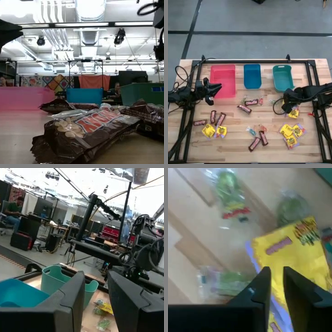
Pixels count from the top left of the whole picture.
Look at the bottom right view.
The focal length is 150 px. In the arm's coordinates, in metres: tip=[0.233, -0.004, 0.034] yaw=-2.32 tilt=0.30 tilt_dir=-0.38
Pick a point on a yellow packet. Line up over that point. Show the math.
Yellow packet: at (296, 256)
Spot straight below the gripper: (280, 270)
Gap right in the image ≈ 0.013 m
Gap up in the image ≈ 0.011 m
Image right, in the arm's axes = (cos(yaw), sin(yaw)) = (cos(-2.32), sin(-2.32)) = (-0.681, -0.732)
Image up, in the arm's axes = (-sin(yaw), cos(yaw)) = (0.732, -0.681)
Move = gap right * image right + gap up * image up = 0.013 * (-0.681, -0.732) + 0.011 * (0.732, -0.681) = (-0.001, -0.017) m
New position = tip + move = (0.233, -0.004) + (-0.001, -0.017) = (0.232, -0.021) m
Distance to move = sqrt((-0.001)^2 + (-0.017)^2) = 0.017 m
Already lined up (within 0.02 m)? 0.017 < 0.02, so yes
